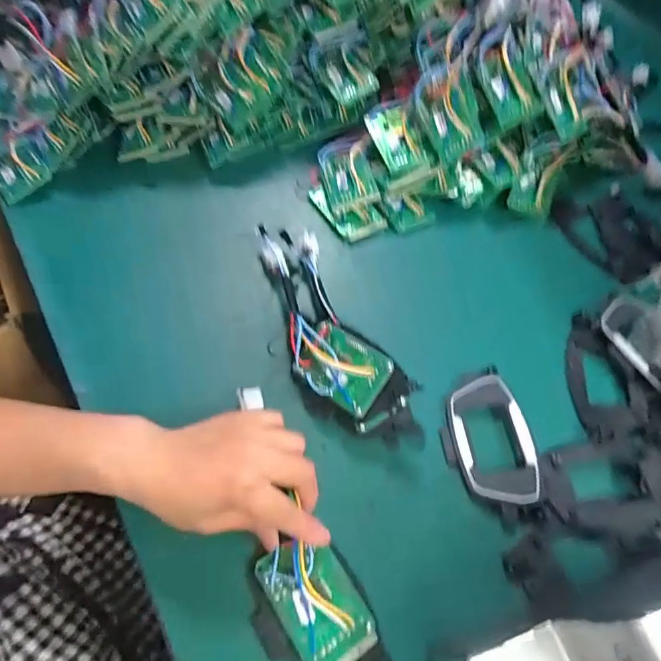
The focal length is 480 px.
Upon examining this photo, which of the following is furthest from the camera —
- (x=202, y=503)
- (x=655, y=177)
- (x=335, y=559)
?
(x=655, y=177)

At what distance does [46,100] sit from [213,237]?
0.711 ft

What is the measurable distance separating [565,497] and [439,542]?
10.4 cm

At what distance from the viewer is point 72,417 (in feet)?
1.03

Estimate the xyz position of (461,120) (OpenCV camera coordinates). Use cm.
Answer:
(13.3, -21.3, 48.4)

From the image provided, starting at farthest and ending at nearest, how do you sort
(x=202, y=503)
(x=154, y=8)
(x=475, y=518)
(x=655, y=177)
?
(x=655, y=177), (x=154, y=8), (x=475, y=518), (x=202, y=503)

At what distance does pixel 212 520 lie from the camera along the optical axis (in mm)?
299

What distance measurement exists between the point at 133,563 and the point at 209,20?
54.8 cm

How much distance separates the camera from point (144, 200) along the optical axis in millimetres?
500

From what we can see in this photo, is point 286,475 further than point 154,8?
No

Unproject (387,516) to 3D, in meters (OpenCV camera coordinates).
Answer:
(0.042, 0.138, 0.354)

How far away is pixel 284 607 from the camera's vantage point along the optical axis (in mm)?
306

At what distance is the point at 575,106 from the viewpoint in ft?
1.66

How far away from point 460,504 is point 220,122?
1.416ft

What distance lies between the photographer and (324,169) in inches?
20.57

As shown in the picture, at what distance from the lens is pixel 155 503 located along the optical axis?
0.957ft

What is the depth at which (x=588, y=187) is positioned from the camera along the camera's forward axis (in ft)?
1.75

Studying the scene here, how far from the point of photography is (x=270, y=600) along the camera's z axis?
1.009 feet

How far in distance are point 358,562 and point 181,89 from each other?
0.49 meters

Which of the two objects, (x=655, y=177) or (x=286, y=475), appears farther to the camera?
(x=655, y=177)

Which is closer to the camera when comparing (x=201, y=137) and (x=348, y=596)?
(x=348, y=596)

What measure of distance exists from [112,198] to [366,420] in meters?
0.35

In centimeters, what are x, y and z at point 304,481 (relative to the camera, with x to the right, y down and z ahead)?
(-1.7, 10.1, 31.7)
